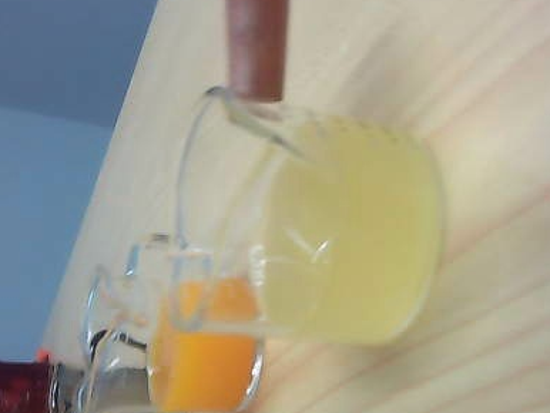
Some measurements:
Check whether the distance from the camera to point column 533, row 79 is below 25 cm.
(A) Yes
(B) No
(A) Yes
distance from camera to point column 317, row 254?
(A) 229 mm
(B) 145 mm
(B) 145 mm
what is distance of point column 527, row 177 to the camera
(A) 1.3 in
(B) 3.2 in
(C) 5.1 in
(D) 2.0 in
(C) 5.1 in
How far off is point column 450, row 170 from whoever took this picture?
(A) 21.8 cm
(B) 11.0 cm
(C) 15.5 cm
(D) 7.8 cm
(C) 15.5 cm
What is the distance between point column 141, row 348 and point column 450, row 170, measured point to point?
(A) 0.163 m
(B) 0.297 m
(A) 0.163 m
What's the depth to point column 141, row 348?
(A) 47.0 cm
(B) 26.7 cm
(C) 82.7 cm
(B) 26.7 cm
